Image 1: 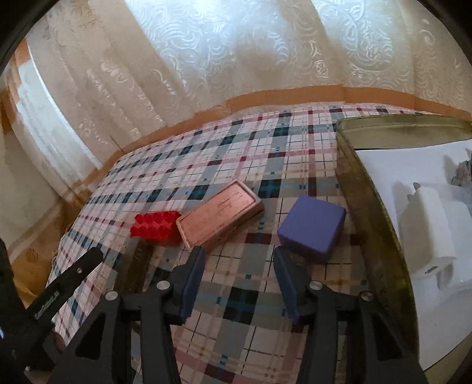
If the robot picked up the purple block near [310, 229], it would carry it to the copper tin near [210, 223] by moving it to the left in the frame.
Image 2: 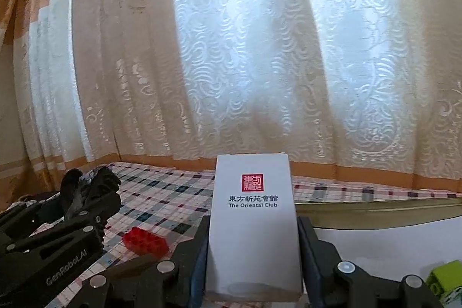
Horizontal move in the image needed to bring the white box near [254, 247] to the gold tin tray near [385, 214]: right.
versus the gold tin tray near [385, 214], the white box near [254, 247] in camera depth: closer
